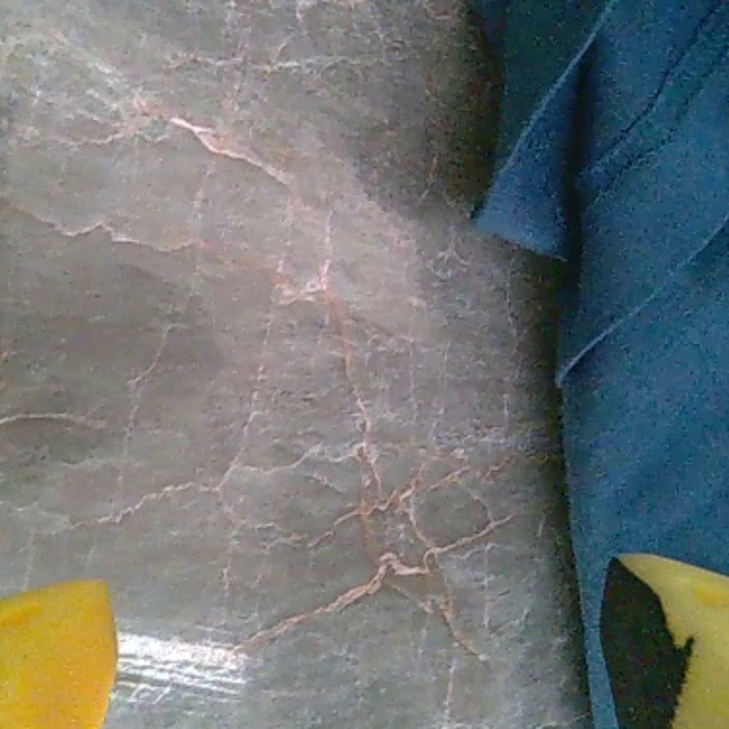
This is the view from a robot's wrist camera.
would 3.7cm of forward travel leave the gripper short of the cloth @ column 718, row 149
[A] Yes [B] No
A
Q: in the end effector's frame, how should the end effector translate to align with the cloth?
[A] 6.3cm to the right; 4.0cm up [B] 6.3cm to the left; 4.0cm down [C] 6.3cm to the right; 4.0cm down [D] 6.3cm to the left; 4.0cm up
A
